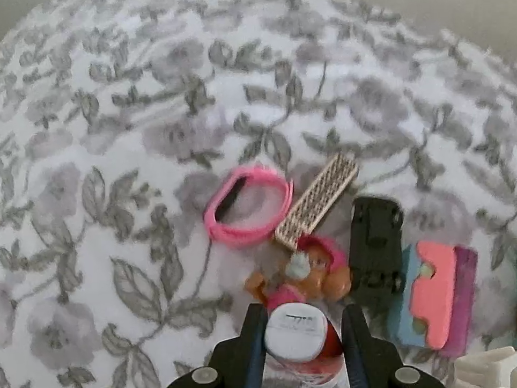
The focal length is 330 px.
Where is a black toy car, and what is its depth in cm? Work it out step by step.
Location: (378, 218)
Edge pixels: (375, 197), (377, 309)
Span in the image = √((377 - 375)² + (309 - 197)²) = 112 px
True span ≈ 7.3 cm
Depth = focal length · true span / span in the image = 330 · 7.3 / 112 = 21.5 cm
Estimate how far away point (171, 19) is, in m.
0.336
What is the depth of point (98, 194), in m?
0.235
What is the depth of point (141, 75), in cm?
29.3
